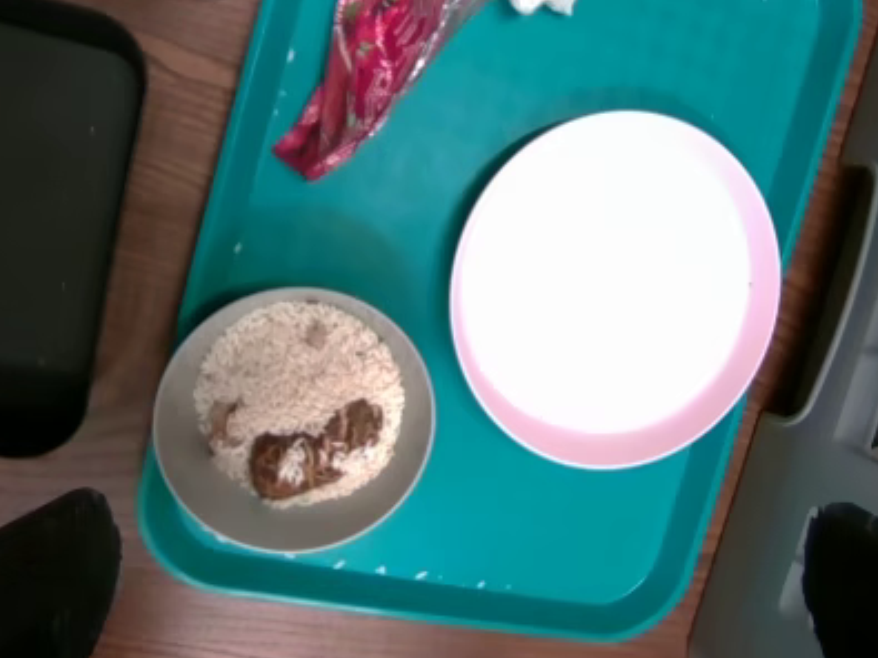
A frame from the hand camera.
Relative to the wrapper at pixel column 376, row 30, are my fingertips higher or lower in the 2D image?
Lower.

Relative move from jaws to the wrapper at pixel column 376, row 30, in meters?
0.040 m to the left, then 0.028 m up, then 0.275 m forward.

